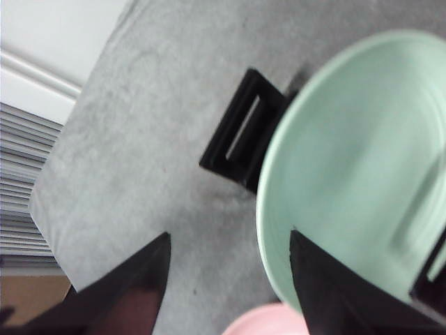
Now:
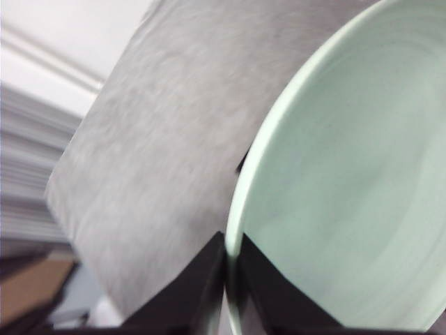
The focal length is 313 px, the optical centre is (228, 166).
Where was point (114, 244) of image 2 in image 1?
[93, 251]
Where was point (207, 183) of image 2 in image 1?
[180, 181]
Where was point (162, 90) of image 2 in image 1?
[136, 90]
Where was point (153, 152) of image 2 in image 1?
[129, 154]
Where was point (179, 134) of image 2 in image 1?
[153, 133]
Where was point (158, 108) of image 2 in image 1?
[133, 109]
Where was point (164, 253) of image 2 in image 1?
hidden
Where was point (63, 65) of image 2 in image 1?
[54, 78]
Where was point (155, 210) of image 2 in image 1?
[131, 213]
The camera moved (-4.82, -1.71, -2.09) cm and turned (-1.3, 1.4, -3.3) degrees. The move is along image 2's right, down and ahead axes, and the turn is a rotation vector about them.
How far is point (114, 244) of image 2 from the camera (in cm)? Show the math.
Match in image 1: (93, 251)
Lens distortion: small
With the camera's turn undone = (93, 251) rotated by (1.3, -1.4, 3.3) degrees = (80, 236)
Shift in x = 80 − 114 = -34 px
Pixels from centre = 80 − 228 = -148 px
Depth = (focal length × move right − pixels from centre × move ahead) ÷ shift = (313 × (-4.82) − (-148) × (-2.09)) ÷ (-34) = (-1508.66 − 309.32) ÷ (-34) = -1817.98 ÷ (-34) = 53.5 cm
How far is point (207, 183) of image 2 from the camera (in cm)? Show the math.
Match in image 1: (180, 181)
Lens distortion: small
With the camera's turn undone = (180, 181) rotated by (1.3, -1.4, 3.3) degrees = (172, 171)
Shift in x = 172 − 207 = -35 px
Pixels from centre = 172 − 228 = -56 px
Depth = (focal length × move right − pixels from centre × move ahead) ÷ shift = (313 × (-4.82) − (-56) × (-2.09)) ÷ (-35) = (-1508.66 − 117.04) ÷ (-35) = -1625.7 ÷ (-35) = 46.4 cm
